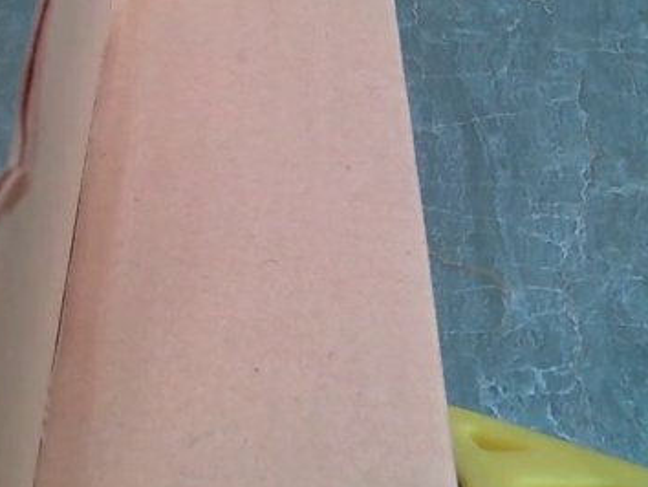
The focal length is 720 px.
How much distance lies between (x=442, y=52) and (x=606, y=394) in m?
0.11

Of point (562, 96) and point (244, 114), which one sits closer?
point (244, 114)

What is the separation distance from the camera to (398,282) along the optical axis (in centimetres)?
8.0

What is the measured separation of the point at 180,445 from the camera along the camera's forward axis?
0.07 metres

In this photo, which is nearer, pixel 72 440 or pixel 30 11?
pixel 72 440

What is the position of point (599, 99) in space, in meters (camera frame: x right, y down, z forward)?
(0.083, -0.044, 0.227)

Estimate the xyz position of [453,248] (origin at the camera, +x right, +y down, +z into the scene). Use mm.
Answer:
(34, 1, 198)

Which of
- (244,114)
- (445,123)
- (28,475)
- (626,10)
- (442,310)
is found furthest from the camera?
(626,10)

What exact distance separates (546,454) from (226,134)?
0.161 feet

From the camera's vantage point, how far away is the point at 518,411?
7.07 inches

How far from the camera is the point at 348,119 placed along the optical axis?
88 mm

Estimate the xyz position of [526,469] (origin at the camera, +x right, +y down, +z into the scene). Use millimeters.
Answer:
(20, 22, 77)

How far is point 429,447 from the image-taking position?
2.87 inches

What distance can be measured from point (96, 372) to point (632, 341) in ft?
0.51

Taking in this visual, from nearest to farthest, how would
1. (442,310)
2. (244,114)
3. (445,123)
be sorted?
(244,114) → (442,310) → (445,123)

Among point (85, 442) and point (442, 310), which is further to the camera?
point (442, 310)

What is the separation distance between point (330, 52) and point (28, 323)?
5.1 centimetres

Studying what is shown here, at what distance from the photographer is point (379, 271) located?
0.08 meters

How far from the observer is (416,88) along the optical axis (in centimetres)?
22.2

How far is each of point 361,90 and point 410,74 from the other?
140mm

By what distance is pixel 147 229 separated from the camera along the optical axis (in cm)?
7.7

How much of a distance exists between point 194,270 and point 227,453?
0.02m

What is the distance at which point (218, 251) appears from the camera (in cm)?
7.8
